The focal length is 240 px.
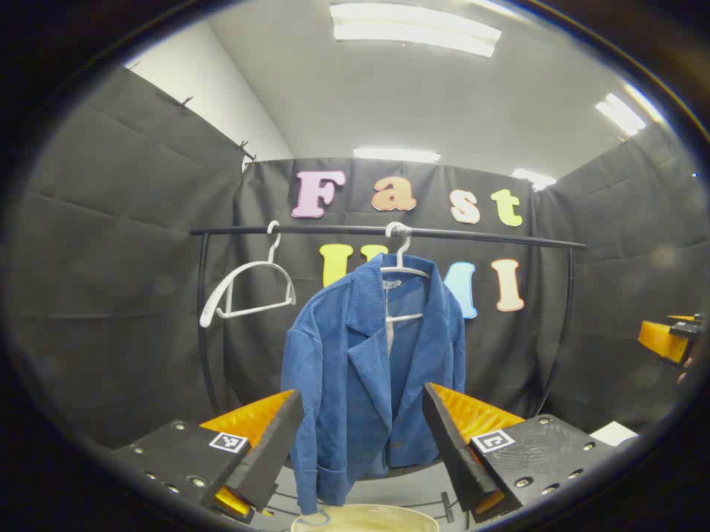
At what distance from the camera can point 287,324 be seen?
3.441 feet

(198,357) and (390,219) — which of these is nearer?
(198,357)

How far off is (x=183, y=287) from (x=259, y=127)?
79.03 inches

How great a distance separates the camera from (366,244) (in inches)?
47.89

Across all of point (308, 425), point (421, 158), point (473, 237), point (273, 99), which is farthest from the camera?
point (421, 158)

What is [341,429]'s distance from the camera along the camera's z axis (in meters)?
0.284

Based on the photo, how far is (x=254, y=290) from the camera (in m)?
1.084

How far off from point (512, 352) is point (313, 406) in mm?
1201

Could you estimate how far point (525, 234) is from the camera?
1.132m

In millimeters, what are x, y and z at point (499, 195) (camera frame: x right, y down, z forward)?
(896, -506, 1210)

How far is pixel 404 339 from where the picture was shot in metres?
0.435

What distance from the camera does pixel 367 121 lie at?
2.179m

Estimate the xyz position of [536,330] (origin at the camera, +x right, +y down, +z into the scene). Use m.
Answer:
(1.014, 0.408, 0.984)

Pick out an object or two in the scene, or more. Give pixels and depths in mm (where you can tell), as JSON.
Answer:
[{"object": "white hanger", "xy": [399, 267]}, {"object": "black rail", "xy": [481, 236], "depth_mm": 424}]

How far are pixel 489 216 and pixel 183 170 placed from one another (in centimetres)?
165.3

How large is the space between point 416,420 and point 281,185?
4.556 ft

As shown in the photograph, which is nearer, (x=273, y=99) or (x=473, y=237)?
(x=473, y=237)

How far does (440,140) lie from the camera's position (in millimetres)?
2389
